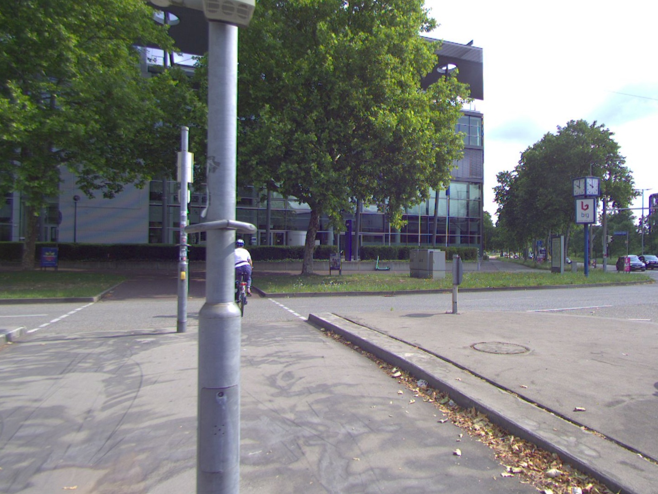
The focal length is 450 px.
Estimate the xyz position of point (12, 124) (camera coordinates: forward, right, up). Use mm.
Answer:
(16559, -10875, 4083)

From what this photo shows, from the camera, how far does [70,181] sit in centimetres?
1775

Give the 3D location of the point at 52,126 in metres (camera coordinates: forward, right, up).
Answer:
(16.67, -9.63, 4.06)

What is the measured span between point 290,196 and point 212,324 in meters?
35.3

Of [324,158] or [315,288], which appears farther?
[324,158]

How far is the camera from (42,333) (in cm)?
800

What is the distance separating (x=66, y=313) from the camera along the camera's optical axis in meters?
11.9

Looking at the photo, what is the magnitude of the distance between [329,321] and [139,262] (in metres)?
21.7

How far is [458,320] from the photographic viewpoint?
8781mm

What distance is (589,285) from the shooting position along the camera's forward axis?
1941cm

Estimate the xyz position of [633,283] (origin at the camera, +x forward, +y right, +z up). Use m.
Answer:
(19.95, 14.24, -1.66)

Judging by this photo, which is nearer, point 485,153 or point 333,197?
point 333,197

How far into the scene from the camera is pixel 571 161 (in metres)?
47.2

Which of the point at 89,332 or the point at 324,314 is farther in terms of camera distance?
the point at 324,314

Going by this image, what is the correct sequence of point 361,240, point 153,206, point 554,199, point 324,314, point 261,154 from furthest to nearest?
point 554,199 → point 153,206 → point 361,240 → point 261,154 → point 324,314

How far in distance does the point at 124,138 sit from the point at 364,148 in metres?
9.68

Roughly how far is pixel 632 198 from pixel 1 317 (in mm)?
52040

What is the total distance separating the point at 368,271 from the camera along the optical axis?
91.1 feet

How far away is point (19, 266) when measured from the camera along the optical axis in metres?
26.1

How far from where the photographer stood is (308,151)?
62.3 ft

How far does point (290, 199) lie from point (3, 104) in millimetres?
29190

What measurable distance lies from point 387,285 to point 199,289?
285 inches

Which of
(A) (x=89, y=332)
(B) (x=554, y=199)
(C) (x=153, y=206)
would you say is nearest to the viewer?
(A) (x=89, y=332)
